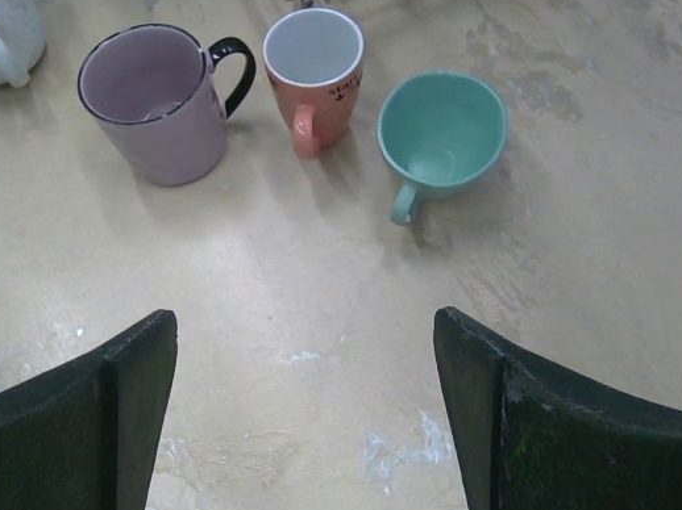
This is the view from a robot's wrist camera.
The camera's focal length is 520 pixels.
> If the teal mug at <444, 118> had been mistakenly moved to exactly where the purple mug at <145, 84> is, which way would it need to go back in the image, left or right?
right
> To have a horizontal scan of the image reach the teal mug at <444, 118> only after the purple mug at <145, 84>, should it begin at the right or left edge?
left
